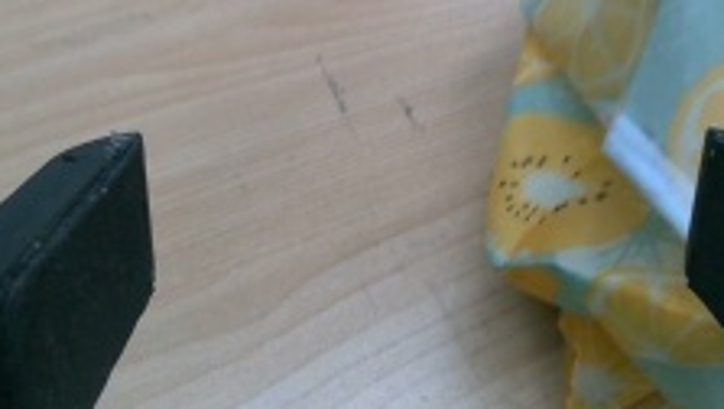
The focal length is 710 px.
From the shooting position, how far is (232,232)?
9.02 inches

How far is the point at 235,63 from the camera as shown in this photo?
26.5 cm

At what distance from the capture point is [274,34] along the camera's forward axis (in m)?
0.271

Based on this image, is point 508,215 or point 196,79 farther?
point 196,79

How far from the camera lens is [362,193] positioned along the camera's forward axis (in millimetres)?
234

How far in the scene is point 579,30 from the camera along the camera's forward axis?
0.194 metres

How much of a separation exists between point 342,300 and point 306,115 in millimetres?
71

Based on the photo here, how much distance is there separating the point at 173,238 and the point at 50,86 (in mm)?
88

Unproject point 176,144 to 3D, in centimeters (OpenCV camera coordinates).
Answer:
(-6.6, -2.1, 24.7)

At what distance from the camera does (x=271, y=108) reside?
253 millimetres

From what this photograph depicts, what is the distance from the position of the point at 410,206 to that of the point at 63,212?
16.2 centimetres

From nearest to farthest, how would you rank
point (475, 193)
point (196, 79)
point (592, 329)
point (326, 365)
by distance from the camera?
point (592, 329)
point (326, 365)
point (475, 193)
point (196, 79)

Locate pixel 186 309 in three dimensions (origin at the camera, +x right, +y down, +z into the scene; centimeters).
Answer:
(-5.3, 3.2, 21.7)

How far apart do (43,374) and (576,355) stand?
14.4cm

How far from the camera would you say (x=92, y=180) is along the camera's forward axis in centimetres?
8.4

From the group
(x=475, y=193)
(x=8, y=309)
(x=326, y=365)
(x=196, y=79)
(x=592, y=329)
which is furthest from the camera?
(x=196, y=79)

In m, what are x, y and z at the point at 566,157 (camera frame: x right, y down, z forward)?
(0.056, -0.013, 0.195)

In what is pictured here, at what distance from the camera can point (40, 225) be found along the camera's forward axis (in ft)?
0.242

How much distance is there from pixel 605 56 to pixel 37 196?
152 millimetres

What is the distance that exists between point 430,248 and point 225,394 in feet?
0.244

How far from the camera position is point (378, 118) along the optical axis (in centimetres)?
24.9

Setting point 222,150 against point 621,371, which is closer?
point 621,371

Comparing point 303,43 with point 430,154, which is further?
point 303,43
